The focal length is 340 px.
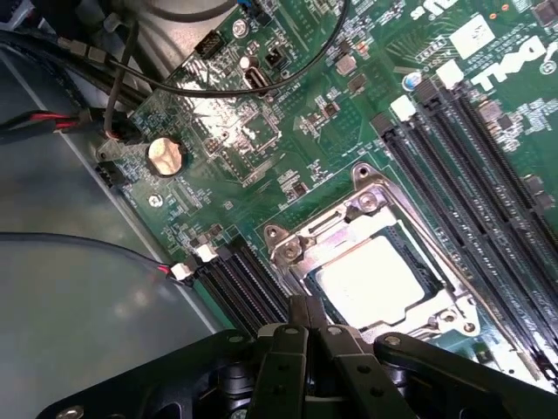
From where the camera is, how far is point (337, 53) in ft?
0.506

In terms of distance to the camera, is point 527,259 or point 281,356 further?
point 527,259

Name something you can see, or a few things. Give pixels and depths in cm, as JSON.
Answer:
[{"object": "green motherboard", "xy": [262, 131], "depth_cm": 17.3}, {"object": "cpu", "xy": [366, 281], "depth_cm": 17.1}, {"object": "coin battery", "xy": [164, 156], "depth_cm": 18.4}]

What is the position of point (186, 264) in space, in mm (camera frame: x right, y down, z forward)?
(-49, 27, 182)

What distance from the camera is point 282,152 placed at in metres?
0.173

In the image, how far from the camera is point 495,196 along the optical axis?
0.151 meters

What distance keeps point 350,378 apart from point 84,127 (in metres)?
0.159

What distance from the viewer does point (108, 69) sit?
0.201m

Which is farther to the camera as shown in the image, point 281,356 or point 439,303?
point 439,303

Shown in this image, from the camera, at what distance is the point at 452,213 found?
0.518 ft

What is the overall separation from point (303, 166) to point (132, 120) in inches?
3.89

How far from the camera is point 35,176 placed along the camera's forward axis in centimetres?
16.4

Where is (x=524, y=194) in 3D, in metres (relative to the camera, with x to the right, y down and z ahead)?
(0.108, -0.008, 0.149)

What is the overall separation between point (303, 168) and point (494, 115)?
0.283 feet

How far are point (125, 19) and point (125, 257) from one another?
131 millimetres

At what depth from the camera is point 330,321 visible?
18.3 centimetres

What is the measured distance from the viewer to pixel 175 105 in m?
0.180

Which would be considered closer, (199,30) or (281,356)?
(281,356)
